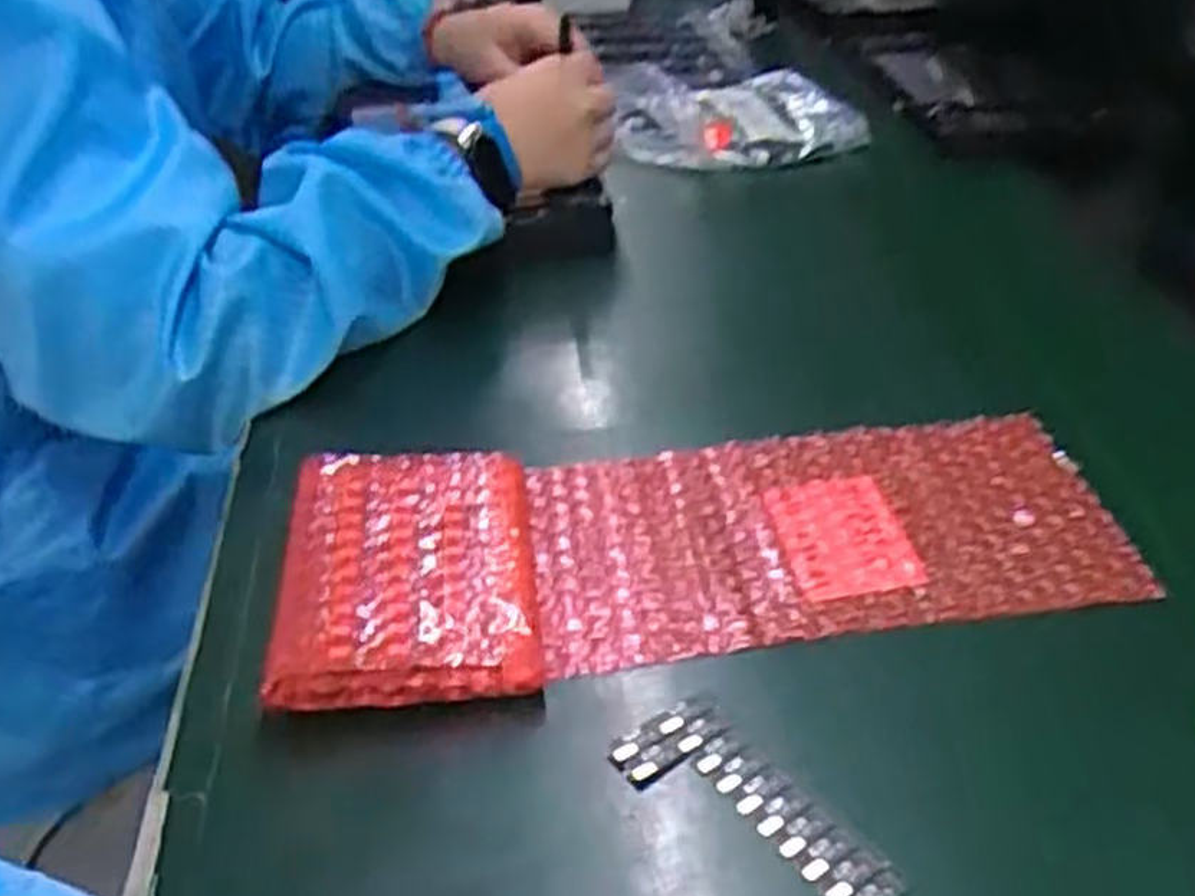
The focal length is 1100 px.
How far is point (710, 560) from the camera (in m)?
0.44
